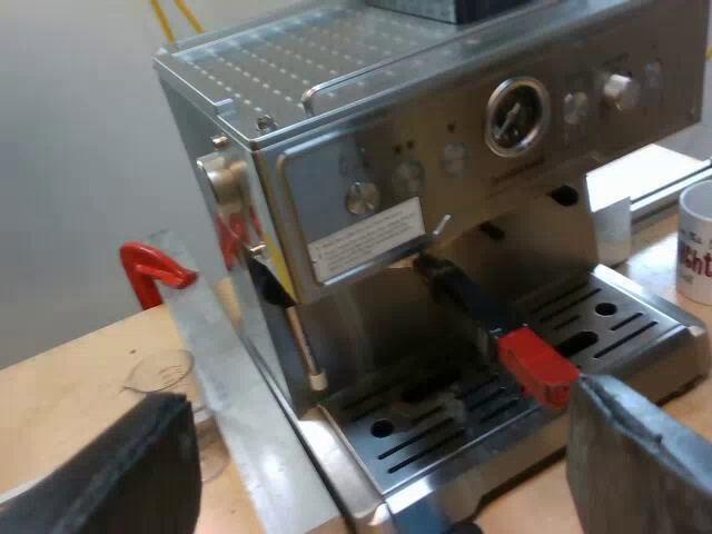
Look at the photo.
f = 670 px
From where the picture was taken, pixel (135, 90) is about 101cm away.
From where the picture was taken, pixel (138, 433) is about 10cm away.
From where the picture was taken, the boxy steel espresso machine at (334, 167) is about 34cm away.
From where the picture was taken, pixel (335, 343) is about 54cm away.
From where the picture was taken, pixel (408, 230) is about 39cm away.
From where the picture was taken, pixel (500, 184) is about 40cm away.
